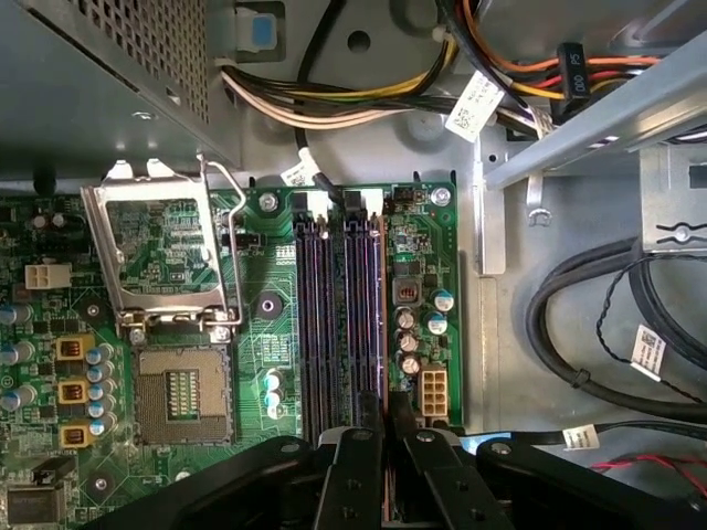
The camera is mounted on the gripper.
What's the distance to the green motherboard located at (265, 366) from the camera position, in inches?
7 inches
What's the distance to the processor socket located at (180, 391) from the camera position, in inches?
7 inches
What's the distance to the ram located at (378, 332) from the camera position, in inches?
7 inches
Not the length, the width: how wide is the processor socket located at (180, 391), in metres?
0.04 metres
